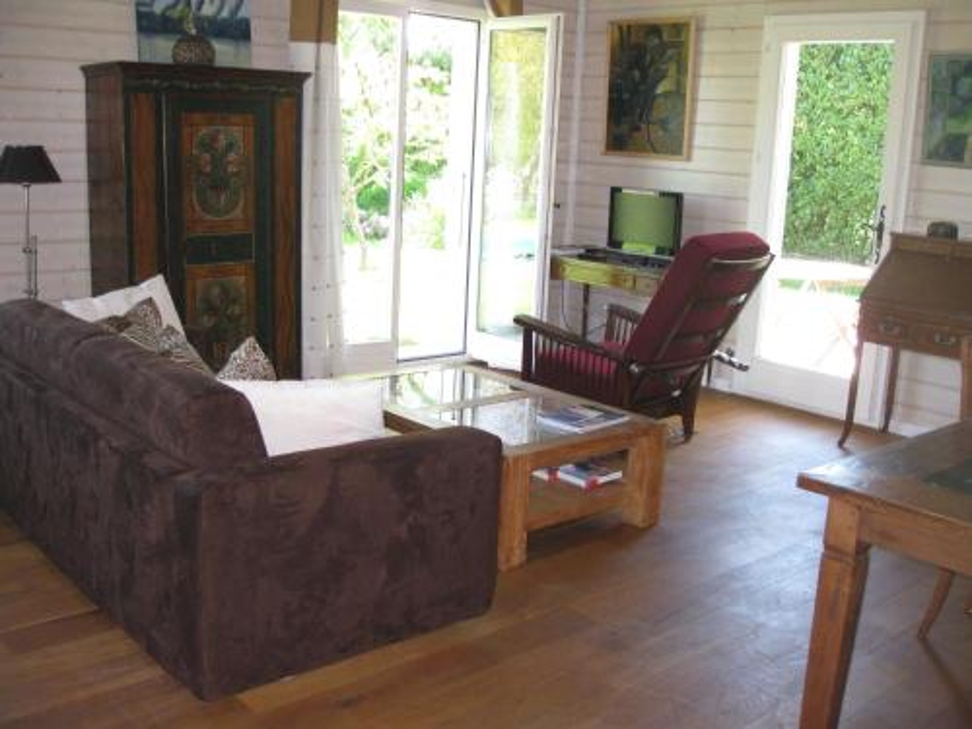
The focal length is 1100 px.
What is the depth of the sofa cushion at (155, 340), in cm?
360.2
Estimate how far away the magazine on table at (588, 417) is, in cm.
422.7
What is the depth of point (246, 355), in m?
3.355
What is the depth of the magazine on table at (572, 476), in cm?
427.7
